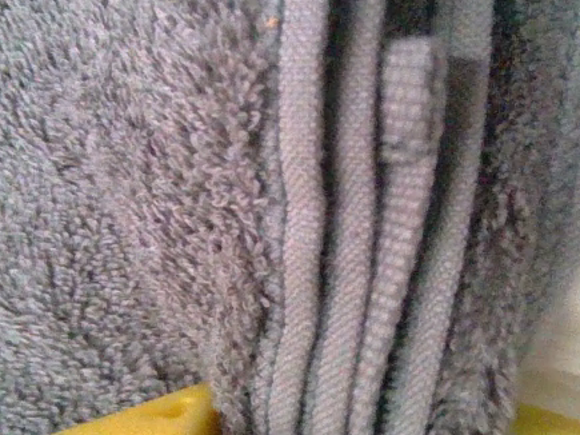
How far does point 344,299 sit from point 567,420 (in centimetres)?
3.7

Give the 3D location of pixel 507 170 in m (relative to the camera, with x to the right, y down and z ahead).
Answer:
(0.028, -0.006, 0.066)

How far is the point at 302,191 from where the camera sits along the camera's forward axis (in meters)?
0.067

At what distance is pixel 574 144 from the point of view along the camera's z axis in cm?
6.6

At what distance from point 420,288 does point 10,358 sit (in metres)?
0.096

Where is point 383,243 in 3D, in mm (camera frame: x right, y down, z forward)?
(12, 3, 67)

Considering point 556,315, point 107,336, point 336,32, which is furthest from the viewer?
point 107,336

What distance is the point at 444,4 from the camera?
63 mm

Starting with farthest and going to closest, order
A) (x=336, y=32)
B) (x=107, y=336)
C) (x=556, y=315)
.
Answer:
(x=107, y=336)
(x=556, y=315)
(x=336, y=32)

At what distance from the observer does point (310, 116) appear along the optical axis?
0.064 meters

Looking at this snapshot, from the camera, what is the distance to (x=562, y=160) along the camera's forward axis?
0.067 meters

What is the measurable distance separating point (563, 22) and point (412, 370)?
0.049 m

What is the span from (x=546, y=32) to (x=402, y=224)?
31 millimetres

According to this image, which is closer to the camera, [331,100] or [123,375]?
[331,100]

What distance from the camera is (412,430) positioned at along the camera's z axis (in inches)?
2.60

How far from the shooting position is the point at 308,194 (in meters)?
0.067

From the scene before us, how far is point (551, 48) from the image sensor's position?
0.215 ft

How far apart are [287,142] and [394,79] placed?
1.5cm

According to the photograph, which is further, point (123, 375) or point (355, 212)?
point (123, 375)

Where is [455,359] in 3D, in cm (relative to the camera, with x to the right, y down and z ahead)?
(2.1, 1.8, 6.6)

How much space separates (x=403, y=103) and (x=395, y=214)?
1.4 cm

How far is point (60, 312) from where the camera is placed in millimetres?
112

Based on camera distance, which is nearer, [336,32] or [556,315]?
[336,32]
